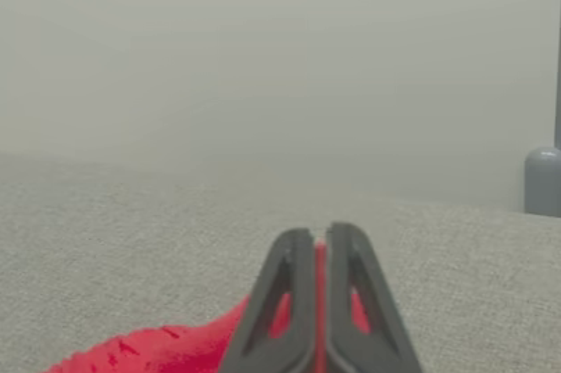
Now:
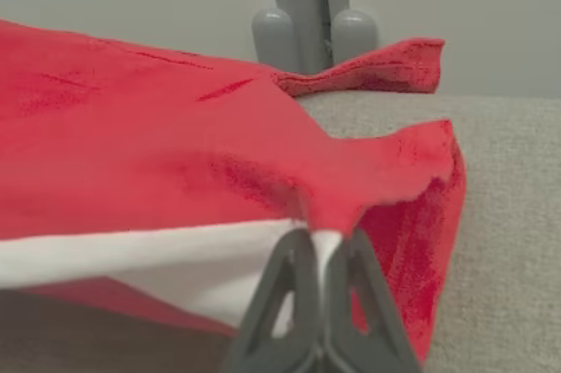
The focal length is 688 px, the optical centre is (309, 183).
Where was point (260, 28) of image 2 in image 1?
[533, 164]
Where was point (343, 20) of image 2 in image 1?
out of view
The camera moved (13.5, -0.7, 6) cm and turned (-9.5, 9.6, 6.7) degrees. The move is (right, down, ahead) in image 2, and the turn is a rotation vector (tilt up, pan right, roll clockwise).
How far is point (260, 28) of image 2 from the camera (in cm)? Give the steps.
In image 1: (533, 164)
Lens distortion: small
With the camera's turn undone = (533, 164) rotated by (9.5, -9.6, -6.7) degrees = (404, 32)
Disparity in x = 404 - 260 = 144 px
Pixels from centre = 404 - 309 = 95 px
Depth = (focal length * move right - pixels from centre * move ahead) / disparity = (688 * 13.5 - 95 * 6) / 144 = (9288 - 570) / 144 = 8718 / 144 = 60.5 cm
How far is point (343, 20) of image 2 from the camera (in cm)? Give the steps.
In image 1: out of view, so can't triangulate
Estimated depth ≈ 58.3 cm
